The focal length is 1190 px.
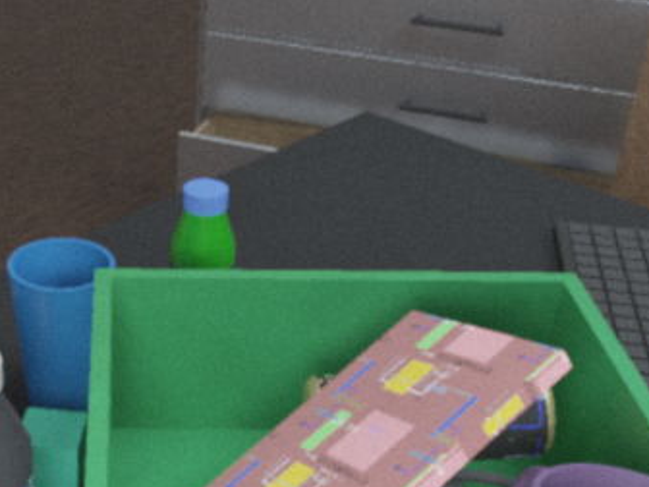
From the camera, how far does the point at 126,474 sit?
739mm

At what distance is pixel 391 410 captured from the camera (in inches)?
24.26

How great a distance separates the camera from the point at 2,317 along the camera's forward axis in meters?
0.889

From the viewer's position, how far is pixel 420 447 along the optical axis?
579mm
